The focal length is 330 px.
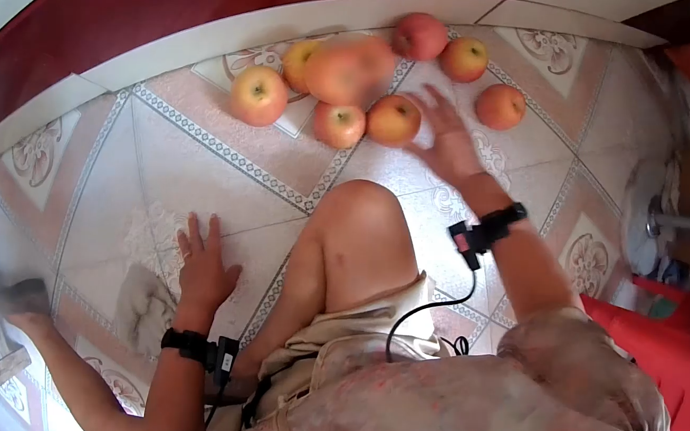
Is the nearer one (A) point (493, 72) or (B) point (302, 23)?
(B) point (302, 23)

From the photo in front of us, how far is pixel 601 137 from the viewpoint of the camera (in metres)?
0.622

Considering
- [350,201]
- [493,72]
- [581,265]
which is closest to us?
[350,201]

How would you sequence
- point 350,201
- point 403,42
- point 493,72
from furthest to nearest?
point 493,72, point 403,42, point 350,201

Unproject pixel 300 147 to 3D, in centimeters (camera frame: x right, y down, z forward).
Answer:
(-7.6, -11.4, 53.5)

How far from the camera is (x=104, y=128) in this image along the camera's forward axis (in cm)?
48.4

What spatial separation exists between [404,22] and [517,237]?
397 millimetres

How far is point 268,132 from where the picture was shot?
0.526 m

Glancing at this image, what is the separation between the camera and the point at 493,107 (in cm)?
50.7

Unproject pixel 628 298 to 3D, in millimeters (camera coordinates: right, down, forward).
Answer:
(845, 268, 678)

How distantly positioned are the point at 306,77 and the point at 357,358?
1.296ft

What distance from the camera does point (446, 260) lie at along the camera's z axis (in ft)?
1.940

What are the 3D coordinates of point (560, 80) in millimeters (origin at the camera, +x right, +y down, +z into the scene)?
(498, -315, 588)

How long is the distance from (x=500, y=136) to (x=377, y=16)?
13.07 inches

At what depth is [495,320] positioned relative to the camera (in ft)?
2.015

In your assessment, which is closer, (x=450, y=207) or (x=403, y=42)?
(x=403, y=42)

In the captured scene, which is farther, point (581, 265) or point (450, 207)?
point (581, 265)

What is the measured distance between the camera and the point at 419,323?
0.467 metres

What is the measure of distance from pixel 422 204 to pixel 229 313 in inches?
16.31

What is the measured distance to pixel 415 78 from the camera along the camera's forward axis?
53.4 cm

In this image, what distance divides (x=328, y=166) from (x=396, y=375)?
0.379 metres

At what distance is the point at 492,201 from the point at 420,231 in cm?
19.9

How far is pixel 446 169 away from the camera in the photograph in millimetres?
418
